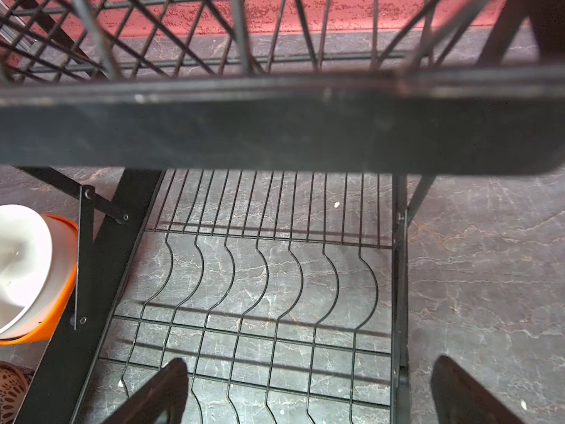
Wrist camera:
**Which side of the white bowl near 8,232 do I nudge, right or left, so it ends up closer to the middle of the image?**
Left

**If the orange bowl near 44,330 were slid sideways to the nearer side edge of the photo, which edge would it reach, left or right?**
Left

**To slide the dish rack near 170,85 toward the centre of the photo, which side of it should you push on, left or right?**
Left

